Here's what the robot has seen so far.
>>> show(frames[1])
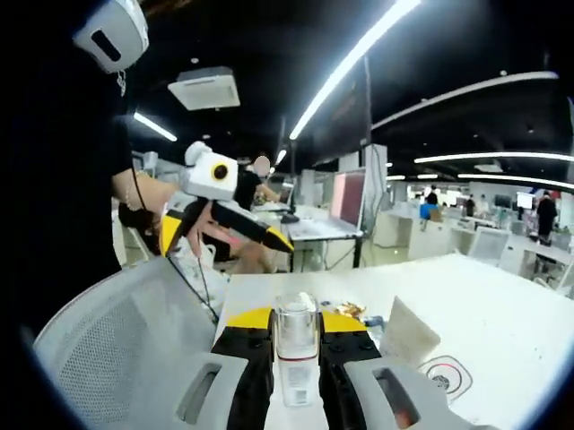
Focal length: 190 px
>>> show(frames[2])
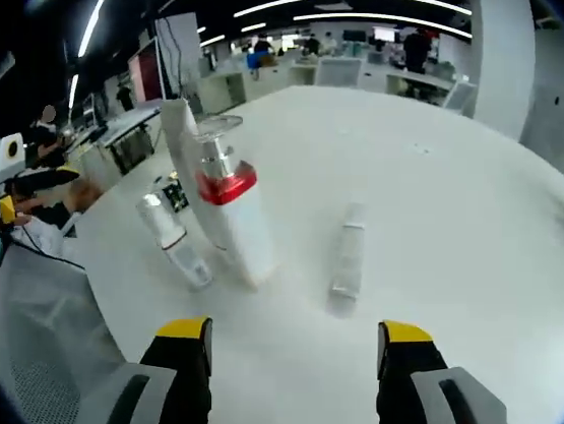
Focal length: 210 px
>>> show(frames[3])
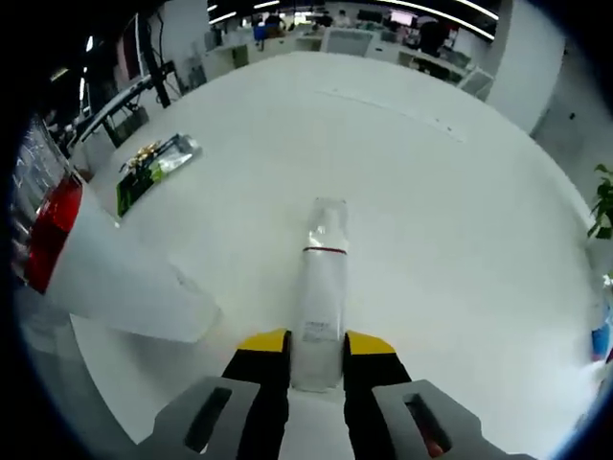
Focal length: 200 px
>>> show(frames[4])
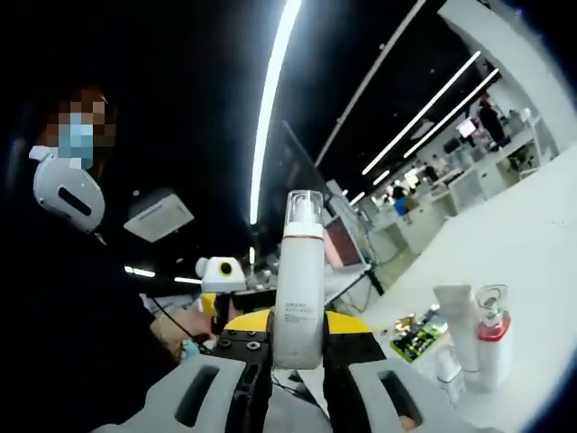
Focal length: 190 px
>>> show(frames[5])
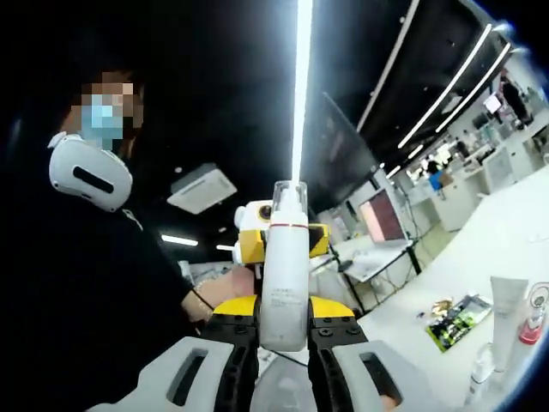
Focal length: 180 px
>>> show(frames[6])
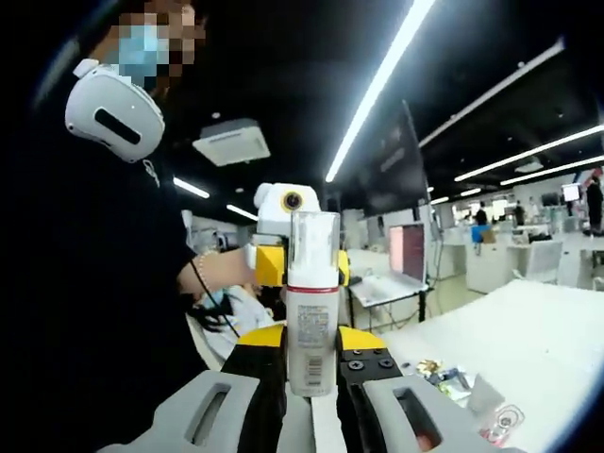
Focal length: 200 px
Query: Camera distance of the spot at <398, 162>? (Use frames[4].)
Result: Roughly 5.12 m.
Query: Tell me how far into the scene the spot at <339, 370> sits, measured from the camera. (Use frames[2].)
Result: Roughly 0.14 m.
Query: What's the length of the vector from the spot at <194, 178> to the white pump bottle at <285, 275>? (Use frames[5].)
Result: Roughly 2.79 m.
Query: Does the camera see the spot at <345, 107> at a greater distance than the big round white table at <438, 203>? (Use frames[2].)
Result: Yes.
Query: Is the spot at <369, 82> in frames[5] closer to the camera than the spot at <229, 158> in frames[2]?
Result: No.
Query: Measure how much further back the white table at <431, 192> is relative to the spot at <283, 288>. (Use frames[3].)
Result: Roughly 0.05 m.
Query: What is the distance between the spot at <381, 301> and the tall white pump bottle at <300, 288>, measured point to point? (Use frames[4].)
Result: Roughly 0.67 m.
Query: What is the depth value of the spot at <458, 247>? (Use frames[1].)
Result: Roughly 1.79 m.
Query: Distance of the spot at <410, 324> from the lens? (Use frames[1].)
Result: Roughly 0.10 m.
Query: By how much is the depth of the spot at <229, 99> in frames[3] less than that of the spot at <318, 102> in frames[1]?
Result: 2.34 m.
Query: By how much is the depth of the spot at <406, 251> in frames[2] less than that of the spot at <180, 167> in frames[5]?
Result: 1.88 m.
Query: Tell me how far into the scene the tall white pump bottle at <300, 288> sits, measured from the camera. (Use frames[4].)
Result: Roughly 0.10 m.
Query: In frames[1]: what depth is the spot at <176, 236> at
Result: Roughly 0.16 m.
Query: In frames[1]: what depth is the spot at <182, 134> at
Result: Roughly 4.16 m.
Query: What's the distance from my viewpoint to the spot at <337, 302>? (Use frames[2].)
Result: Roughly 0.19 m.
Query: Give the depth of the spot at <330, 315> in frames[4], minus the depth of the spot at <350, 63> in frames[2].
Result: -1.31 m.
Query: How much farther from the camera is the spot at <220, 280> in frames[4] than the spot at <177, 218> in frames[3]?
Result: 0.13 m.
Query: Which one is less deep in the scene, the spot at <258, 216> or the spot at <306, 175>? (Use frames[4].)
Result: The spot at <306, 175>.
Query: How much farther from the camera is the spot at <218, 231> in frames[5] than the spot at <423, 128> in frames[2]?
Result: 4.88 m.
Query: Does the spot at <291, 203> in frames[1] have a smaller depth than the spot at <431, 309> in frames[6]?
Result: Yes.
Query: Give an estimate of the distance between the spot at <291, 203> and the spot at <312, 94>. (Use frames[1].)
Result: Roughly 2.42 m.
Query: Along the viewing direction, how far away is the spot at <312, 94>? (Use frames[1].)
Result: Roughly 2.75 m.
